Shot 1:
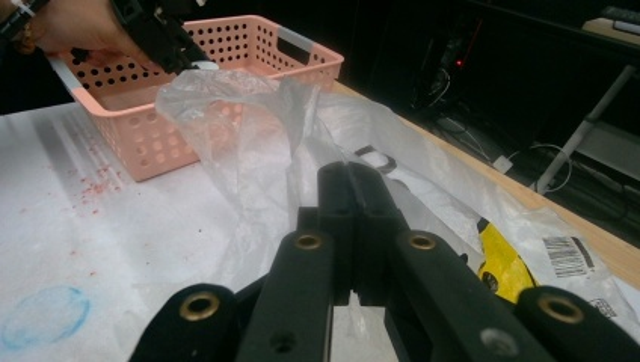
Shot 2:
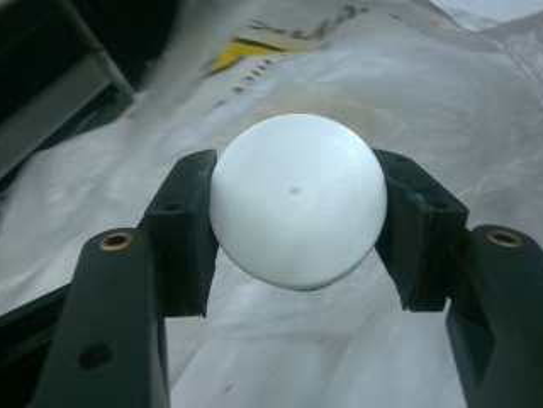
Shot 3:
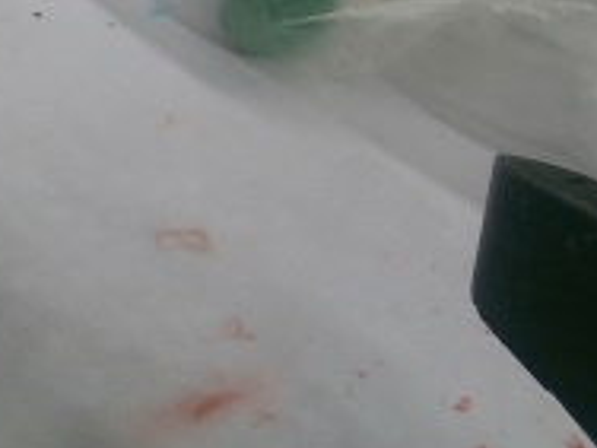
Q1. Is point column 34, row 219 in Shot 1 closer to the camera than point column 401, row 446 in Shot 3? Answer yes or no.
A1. No

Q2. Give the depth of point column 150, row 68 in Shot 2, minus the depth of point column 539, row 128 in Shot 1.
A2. 71.5 centimetres

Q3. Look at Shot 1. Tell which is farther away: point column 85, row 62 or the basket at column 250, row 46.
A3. The basket at column 250, row 46

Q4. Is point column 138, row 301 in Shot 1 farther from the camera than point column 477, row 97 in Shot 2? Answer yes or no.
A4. No

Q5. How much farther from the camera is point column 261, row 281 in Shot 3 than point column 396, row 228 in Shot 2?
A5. 8.3 centimetres

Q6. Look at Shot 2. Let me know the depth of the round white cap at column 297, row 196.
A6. 9.3 centimetres

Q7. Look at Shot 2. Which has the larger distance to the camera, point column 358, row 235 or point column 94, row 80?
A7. Point column 94, row 80

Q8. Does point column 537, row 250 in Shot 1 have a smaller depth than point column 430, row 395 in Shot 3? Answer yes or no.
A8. No

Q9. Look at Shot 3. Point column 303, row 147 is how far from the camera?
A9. 21.2 centimetres

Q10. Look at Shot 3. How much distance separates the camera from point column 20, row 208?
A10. 16.1 centimetres

